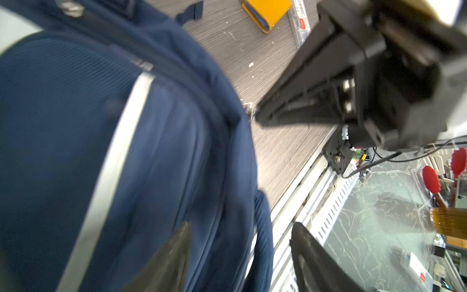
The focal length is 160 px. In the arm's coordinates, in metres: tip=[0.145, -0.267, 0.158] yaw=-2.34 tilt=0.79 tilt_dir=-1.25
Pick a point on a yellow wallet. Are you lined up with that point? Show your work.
Yellow wallet: pixel (266, 11)
Where the gripper would land if lowered vertically: (190, 202)
Gap right in the picture ≈ 0.118 m
Gap up in the picture ≈ 0.328 m
Picture right, in the arm's axes = (cos(yaw), sin(yaw)) = (cos(-2.34), sin(-2.34)) = (-0.696, -0.718)
Picture up, in the arm's axes = (-sin(yaw), cos(yaw)) = (0.718, -0.696)
Move = gap right × picture right + gap up × picture up = 0.118 × (-0.696, -0.718) + 0.328 × (0.718, -0.696) = (0.153, -0.313) m
Goal = tip + move = (0.145, -0.267) + (0.153, -0.313) = (0.298, -0.580) m
Length of the move = √(0.153² + (-0.313)²) = 0.348 m
Lined up (within 0.02 m)? 0.348 ≥ 0.02, so no
